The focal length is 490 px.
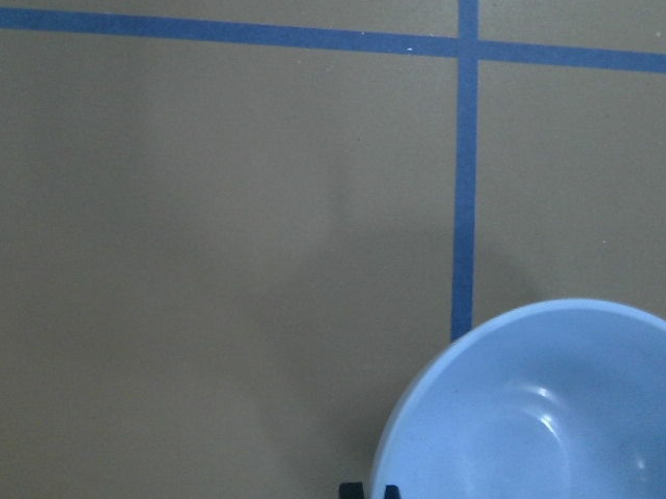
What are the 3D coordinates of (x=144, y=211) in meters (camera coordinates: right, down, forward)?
(-0.084, -0.017, 0.217)

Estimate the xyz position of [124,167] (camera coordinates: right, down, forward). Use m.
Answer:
(-0.093, -0.037, 0.218)

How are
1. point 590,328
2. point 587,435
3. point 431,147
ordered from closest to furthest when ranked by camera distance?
point 590,328 → point 587,435 → point 431,147

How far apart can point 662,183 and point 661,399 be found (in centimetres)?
11.0

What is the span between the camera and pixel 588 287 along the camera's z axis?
0.23m

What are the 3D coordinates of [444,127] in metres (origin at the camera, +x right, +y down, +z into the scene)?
(0.052, -0.057, 0.230)

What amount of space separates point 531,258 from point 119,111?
0.20m

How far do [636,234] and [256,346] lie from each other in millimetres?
186

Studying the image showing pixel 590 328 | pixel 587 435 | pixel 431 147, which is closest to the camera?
pixel 590 328

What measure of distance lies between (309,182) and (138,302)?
93 mm

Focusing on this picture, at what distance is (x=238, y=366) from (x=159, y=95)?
0.13 m

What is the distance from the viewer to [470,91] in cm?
23.2

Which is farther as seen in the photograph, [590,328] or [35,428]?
[35,428]

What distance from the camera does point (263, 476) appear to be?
21.2 centimetres

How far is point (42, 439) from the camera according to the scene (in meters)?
0.21

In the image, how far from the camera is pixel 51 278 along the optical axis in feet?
0.69

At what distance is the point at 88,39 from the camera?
0.724 ft

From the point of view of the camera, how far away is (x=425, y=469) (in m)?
0.19

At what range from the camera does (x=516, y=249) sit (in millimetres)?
228

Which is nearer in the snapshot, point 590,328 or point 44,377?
point 590,328

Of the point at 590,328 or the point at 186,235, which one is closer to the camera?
the point at 590,328

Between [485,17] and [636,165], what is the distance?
0.10 meters

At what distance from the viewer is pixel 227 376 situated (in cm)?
21.4
